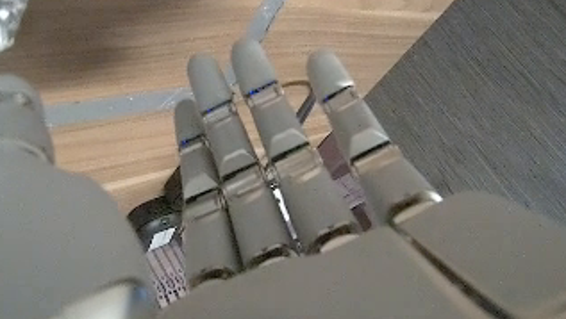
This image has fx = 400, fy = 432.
Find the distance between the point at (400, 16) and the camera. It's roughly 36.2cm from the lens.
Could you check which is nearer to the camera, the point at (166, 182) or the point at (136, 95)? Going with the point at (136, 95).
does the camera sit more than 9.3cm from the point at (74, 20)
Answer yes or no. Yes
Which one is closer up, the point at (497, 182) or the point at (175, 225)? The point at (175, 225) sits closer.
What's the as-the-crow-flies distance from the point at (166, 182) to the point at (497, 182)? About 143.5cm, straight-line.
What depth would a depth sensor at the camera report for the point at (134, 68)? That's 22.0cm.
Estimate, in the real 3D scene, the distance from the point at (74, 20) to the point at (175, 225). Around 25.8cm.
